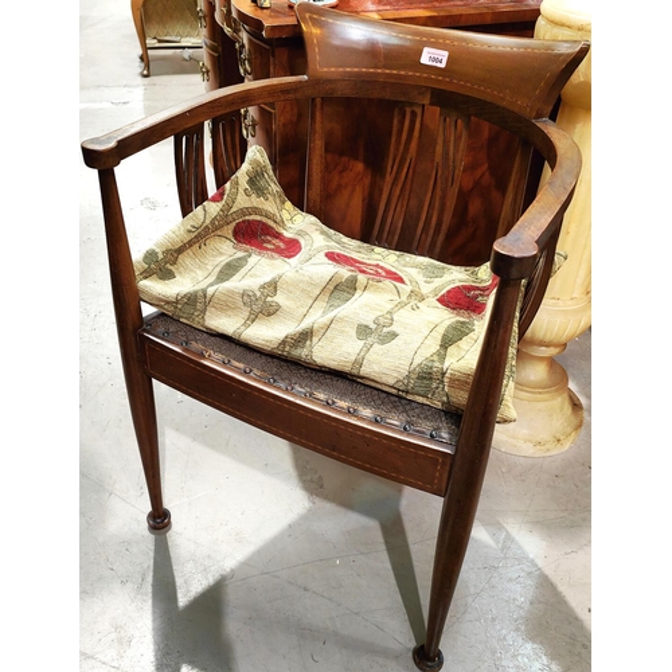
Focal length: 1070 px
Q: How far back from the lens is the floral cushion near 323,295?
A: About 4.8 feet.
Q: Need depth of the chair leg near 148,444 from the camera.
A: About 5.2 feet.
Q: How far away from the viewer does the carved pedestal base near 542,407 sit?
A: About 6.1 feet.
